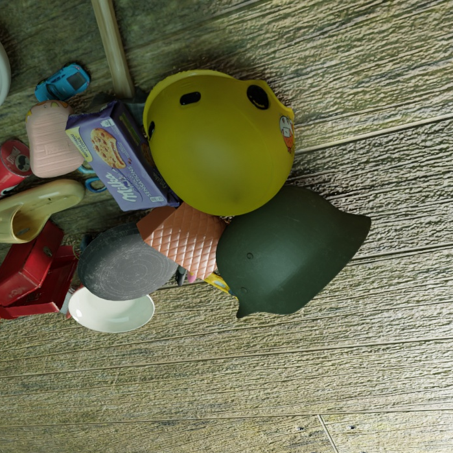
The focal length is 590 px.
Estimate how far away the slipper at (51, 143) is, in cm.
97.3
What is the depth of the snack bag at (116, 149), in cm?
92.2
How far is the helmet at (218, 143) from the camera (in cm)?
86.1
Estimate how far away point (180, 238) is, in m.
1.002
